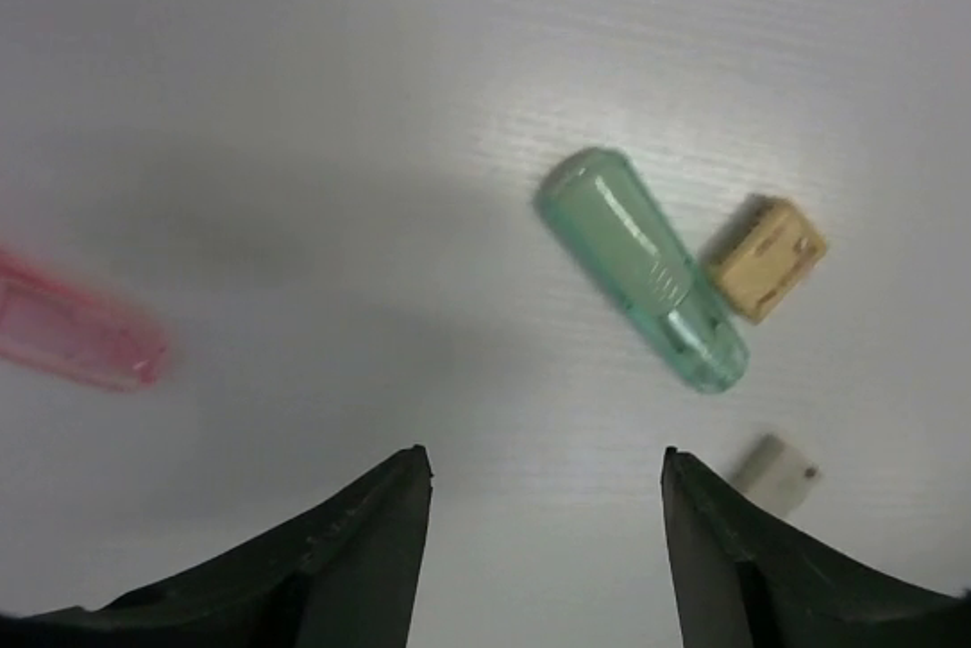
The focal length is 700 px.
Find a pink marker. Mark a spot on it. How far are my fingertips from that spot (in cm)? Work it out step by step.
Where the fingertips would meet: pixel (543, 464), depth ≈ 14.9 cm
Pink marker: pixel (65, 330), depth ≈ 17.5 cm
Ahead = object depth − fingertip depth = 17.5 − 14.9 = 2.6 cm
Right of the fingertips ≈ -12.2 cm
Down from the fingertips ≈ -3.0 cm
Distance = √(ahead² + right² + down²) = √(2.6² + (-12.2)² + (-3.0)²) = 12.8 cm
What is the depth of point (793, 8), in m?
0.197
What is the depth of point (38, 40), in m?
0.163
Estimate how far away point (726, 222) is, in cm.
21.4
